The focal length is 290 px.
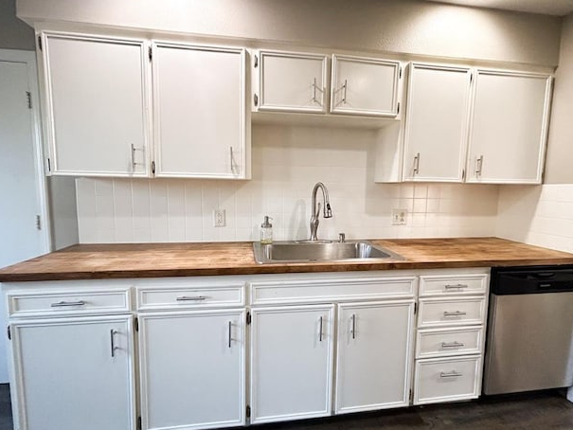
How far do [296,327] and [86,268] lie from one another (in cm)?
109

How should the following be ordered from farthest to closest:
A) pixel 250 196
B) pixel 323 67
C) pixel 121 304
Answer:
1. pixel 250 196
2. pixel 323 67
3. pixel 121 304

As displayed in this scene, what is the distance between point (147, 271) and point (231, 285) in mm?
409

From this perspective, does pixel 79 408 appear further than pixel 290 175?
No

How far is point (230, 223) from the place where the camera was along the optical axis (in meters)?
2.10

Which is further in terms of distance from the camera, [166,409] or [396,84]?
[396,84]

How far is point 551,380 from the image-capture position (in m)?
1.84

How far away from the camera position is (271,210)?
7.03ft

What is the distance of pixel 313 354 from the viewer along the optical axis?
160cm

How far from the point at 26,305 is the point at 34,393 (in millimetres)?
443

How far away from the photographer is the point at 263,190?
2126mm

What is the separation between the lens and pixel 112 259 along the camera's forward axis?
1.60m

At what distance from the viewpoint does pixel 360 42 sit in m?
1.72

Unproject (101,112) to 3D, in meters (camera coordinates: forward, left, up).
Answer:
(1.64, 1.03, 0.57)

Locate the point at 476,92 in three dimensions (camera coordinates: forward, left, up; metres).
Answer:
(1.90, -1.26, 0.81)

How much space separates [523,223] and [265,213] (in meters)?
1.96

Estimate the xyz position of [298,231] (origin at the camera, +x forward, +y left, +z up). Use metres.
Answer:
(2.18, -0.09, -0.12)

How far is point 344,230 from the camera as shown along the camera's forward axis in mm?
2235

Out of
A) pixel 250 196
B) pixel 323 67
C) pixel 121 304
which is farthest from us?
pixel 250 196

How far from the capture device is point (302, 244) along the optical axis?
2087 mm

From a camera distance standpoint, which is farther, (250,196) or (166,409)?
(250,196)

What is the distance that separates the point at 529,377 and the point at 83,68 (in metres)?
3.21

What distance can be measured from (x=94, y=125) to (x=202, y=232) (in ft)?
2.95
